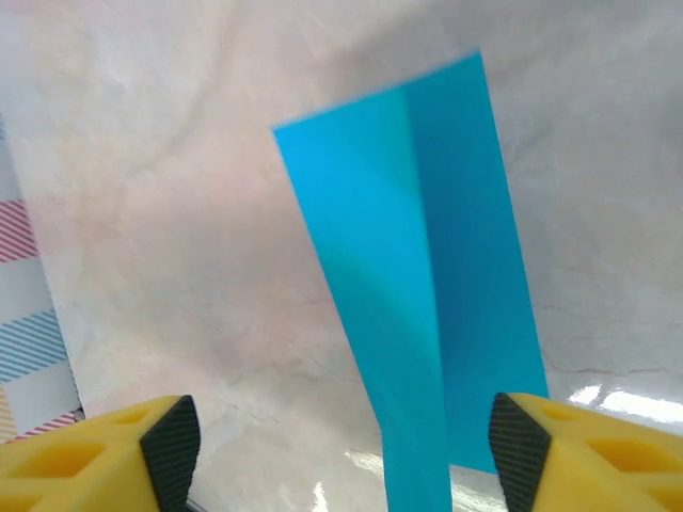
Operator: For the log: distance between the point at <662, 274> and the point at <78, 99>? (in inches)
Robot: roughly 18.1 inches
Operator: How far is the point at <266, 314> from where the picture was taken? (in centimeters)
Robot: roughly 28.8 centimeters
